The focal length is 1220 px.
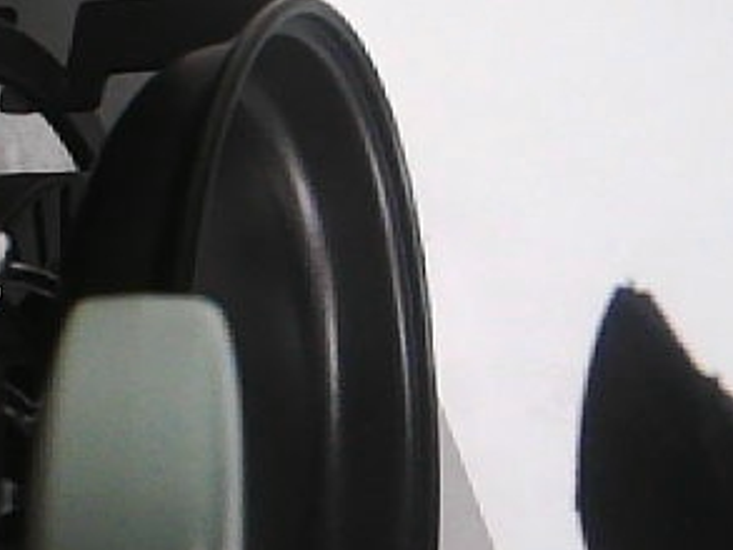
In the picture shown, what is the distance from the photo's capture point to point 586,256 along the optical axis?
2.159ft

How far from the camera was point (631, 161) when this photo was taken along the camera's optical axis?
58.2 centimetres

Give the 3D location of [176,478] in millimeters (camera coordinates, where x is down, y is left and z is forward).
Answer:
(19, 17, 115)

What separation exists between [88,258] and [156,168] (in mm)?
16

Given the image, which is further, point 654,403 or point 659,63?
point 659,63

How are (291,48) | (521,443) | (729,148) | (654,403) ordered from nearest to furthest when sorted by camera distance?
1. (654,403)
2. (291,48)
3. (729,148)
4. (521,443)

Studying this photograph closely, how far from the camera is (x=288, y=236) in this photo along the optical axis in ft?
0.909

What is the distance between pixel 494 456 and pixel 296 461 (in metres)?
0.608

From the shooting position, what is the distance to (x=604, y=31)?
50.7 centimetres

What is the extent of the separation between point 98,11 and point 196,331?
0.175m

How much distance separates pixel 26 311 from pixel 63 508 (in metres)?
0.069

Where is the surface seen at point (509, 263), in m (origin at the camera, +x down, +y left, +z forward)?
(-0.006, -0.077, 0.671)

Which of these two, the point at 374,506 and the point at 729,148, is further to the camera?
the point at 729,148

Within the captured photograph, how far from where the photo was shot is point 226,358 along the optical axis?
0.124 meters

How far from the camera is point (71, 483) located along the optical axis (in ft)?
0.374

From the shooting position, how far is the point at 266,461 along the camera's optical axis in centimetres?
28.3

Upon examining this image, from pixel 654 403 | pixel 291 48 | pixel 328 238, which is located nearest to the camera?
pixel 654 403

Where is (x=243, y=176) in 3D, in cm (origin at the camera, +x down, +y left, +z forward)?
(-2.0, 2.5, 25.3)

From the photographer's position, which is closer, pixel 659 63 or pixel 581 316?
pixel 659 63

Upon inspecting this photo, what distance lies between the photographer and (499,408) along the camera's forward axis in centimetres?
82.5

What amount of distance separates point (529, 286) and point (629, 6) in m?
0.228

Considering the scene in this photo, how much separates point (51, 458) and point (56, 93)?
0.571 feet

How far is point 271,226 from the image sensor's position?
269 mm
